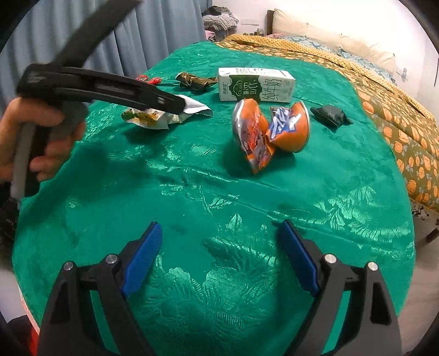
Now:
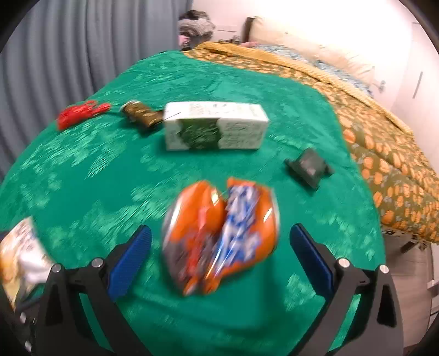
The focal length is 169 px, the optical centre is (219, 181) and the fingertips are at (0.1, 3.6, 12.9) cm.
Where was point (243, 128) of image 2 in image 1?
[277, 84]
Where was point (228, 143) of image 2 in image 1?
[267, 96]
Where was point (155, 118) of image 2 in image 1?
[207, 81]
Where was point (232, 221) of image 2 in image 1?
[277, 118]
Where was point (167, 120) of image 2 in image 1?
[221, 76]
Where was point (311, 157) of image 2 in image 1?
[331, 107]
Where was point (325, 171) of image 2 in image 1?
[344, 119]
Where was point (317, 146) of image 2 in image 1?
[337, 105]
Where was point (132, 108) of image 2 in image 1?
[186, 75]
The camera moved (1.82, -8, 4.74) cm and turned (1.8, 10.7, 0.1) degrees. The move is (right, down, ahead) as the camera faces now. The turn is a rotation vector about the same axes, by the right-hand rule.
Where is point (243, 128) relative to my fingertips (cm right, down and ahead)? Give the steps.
In image 1: (277, 84)
Lens distortion: too large to triangulate
Depth by eye ≈ 18.5 cm
Right of the camera ≈ 2.7 cm
Down from the camera ≈ -6.0 cm
Offset = (right, down, depth) - fingertips = (2.7, -6.0, 18.5) - (0.1, 3.6, 12.9) = (2.6, -9.6, 5.6) cm
Between the fingers? no
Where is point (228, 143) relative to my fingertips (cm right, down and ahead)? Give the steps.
In image 1: (267, 96)
Lens distortion: too large to triangulate
Depth by eye ≈ 19.9 cm
Right of the camera = (x - centre x) * depth / focal length = (228 - 219) * 19.9 / 169 = 1.1 cm
Down from the camera = (y - centre y) * depth / focal length = (143 - 181) * 19.9 / 169 = -4.5 cm
Offset = (right, down, depth) - fingertips = (1.1, -4.5, 19.9) - (0.1, 3.6, 12.9) = (1.0, -8.1, 7.0) cm
Between the fingers? no
